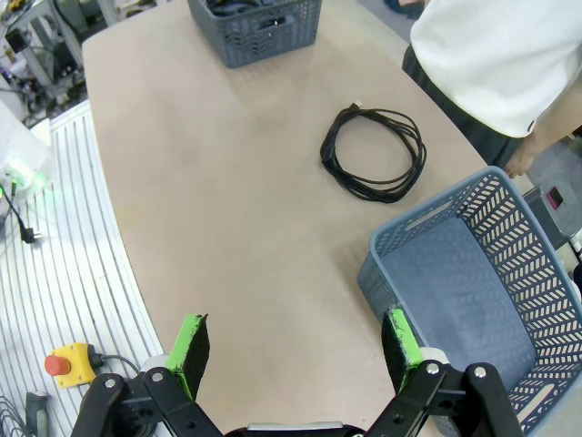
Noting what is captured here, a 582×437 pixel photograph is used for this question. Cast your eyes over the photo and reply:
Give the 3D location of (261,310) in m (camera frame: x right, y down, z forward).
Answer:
(-0.039, 0.112, 0.418)

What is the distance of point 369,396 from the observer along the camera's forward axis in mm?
375

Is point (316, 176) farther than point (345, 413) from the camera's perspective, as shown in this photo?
Yes

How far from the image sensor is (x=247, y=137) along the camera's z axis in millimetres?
522

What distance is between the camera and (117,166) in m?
0.502

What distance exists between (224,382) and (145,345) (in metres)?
0.218

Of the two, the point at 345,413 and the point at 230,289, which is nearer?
the point at 345,413

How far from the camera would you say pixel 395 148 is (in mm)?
518

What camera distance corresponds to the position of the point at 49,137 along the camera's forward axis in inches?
27.45

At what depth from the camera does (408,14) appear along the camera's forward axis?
2.246 m

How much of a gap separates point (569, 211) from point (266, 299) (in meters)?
1.314

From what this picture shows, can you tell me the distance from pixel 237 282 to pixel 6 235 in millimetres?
657

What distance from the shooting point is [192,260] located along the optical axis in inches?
17.40

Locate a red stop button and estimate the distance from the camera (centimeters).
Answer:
(57,367), 41.5 centimeters

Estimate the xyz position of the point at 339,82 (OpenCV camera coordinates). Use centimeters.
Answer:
(9.0, -26.7, 57.5)

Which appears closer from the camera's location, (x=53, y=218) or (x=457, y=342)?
(x=457, y=342)

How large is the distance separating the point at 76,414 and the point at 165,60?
73.7cm

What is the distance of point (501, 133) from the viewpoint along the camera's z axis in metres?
0.528
